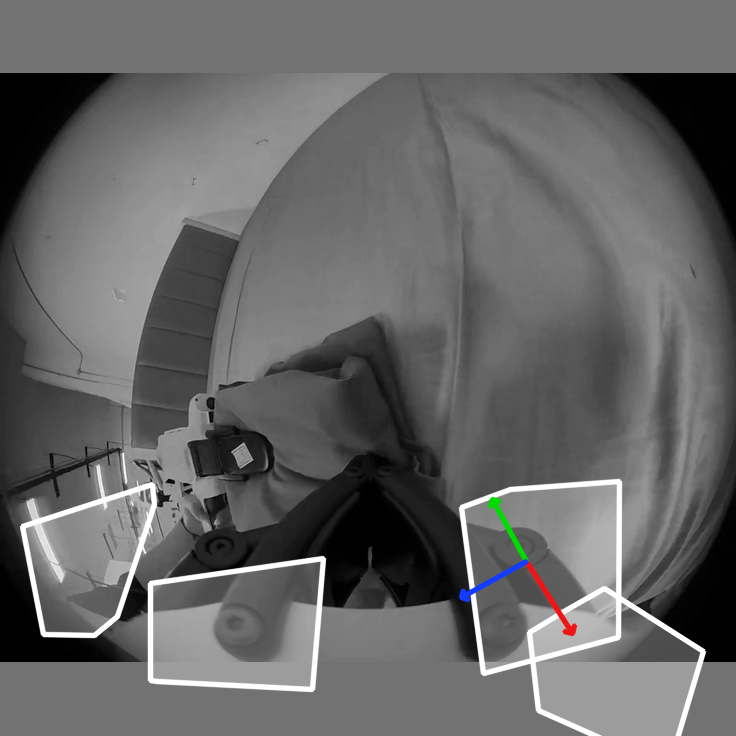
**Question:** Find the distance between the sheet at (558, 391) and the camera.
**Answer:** around 0.064 m

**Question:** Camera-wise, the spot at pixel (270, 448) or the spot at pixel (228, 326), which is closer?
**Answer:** the spot at pixel (270, 448)

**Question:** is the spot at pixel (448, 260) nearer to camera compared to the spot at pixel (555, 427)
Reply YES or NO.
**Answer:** NO

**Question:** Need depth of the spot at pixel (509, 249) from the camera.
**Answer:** around 0.078 m

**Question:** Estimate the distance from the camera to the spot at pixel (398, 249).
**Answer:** around 0.126 m

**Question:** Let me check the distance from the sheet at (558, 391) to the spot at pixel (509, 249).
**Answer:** around 0.067 m

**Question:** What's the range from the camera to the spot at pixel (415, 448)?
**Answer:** around 0.103 m

